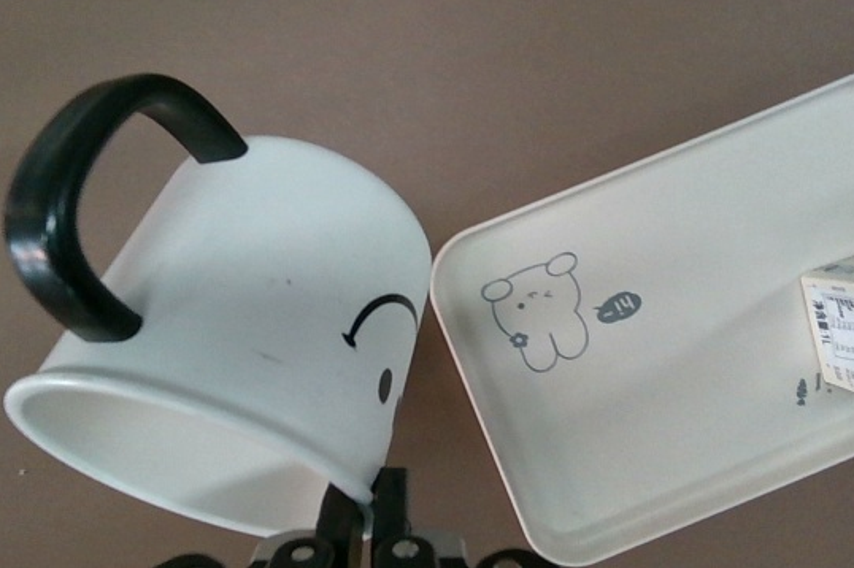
How long would a straight line from the cup at [223, 379] to the tray at [621, 316] be? A rough figure will do. Reply in plain English.
Answer:
The actual distance between the cup at [223, 379] and the tray at [621, 316] is close to 298 mm.
I'd like to know the width of the cup. A rough figure will do. Reply in plain English.
Answer:
Measured across, the cup comes to 92 mm.
Tell me which of the cup and the tray sits nearer to the lens. Reply in plain English.
Answer:
The nearer to the camera, of the cup and the tray, is the cup.
